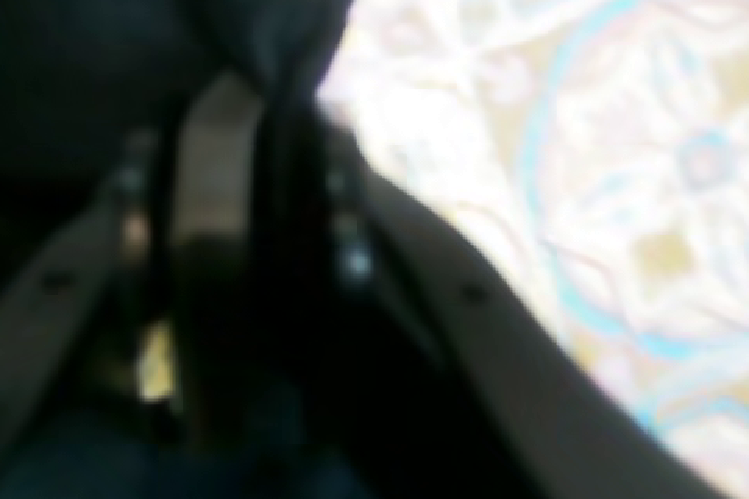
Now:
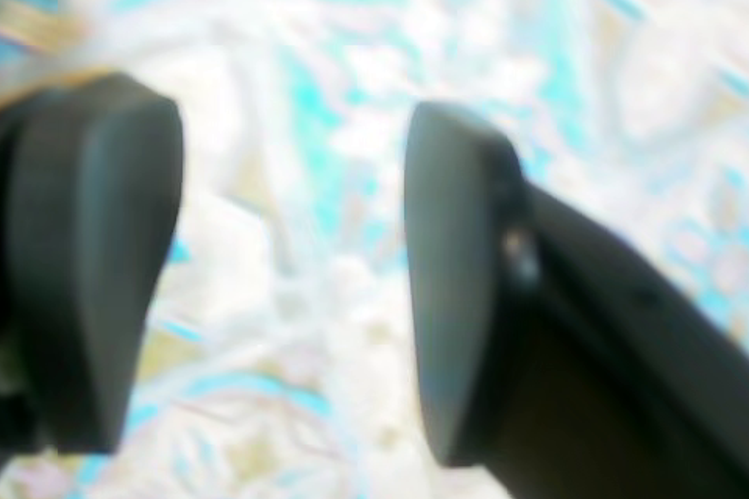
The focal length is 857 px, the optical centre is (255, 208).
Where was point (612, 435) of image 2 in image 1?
on the gripper
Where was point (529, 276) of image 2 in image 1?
on the gripper
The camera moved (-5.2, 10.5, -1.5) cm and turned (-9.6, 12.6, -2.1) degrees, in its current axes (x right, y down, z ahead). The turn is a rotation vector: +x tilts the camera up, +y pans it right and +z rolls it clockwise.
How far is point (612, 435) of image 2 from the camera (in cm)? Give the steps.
Same point in image 1: it moves with the camera, so can't triangulate
Depth: about 7.3 cm
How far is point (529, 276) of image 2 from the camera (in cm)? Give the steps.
Same point in image 1: it moves with the camera, so can't triangulate
Depth: about 8.4 cm
